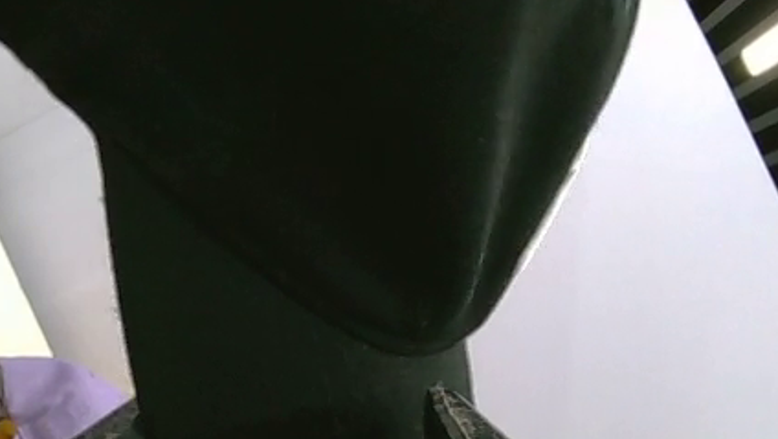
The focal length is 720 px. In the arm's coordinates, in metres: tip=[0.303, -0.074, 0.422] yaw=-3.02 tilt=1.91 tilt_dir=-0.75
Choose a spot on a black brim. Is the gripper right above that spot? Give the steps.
Black brim: pixel (281, 425)
Where the gripper would land: (301, 402)
Error right in the picture: about -0.001 m
Error up in the picture: about -0.015 m
Picture right, in the arm's axes = (cos(yaw), sin(yaw)) = (cos(-3.02), sin(-3.02)) = (-0.993, -0.121)
Picture up, in the arm's axes = (-sin(yaw), cos(yaw)) = (0.121, -0.993)
Move = error right * picture right + error up * picture up = -0.001 * (-0.993, -0.121) + (-0.015) * (0.121, -0.993) = (-0.001, 0.015) m
Goal = tip + move = (0.303, -0.074) + (-0.001, 0.015) = (0.302, -0.059) m
Length of the move = sqrt((-0.001)^2 + 0.015^2) = 0.015 m
Lined up (within 0.02 m)? 0.015 < 0.02, so yes
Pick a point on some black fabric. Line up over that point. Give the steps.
Black fabric: pixel (344, 76)
Where the gripper would land: (301, 402)
Error right in the picture: about -0.046 m, ignoring height (the point only appears right of the landing spot because of the viewpoint)
Error up in the picture: about -0.042 m, ignoring height (the point only appears above the landing spot because of the viewpoint)
Picture right, in the arm's axes = (cos(yaw), sin(yaw)) = (cos(-3.02), sin(-3.02)) = (-0.993, -0.121)
Picture up, in the arm's axes = (-sin(yaw), cos(yaw)) = (0.121, -0.993)
Move = error right * picture right + error up * picture up = -0.046 * (-0.993, -0.121) + (-0.042) * (0.121, -0.993) = (0.041, 0.047) m
Goal = tip + move = (0.303, -0.074) + (0.041, 0.047) = (0.344, -0.027) m
Length of the move = sqrt(0.041^2 + 0.047^2) = 0.062 m
Already lined up (within 0.02 m)? 0.062 >= 0.02, so no
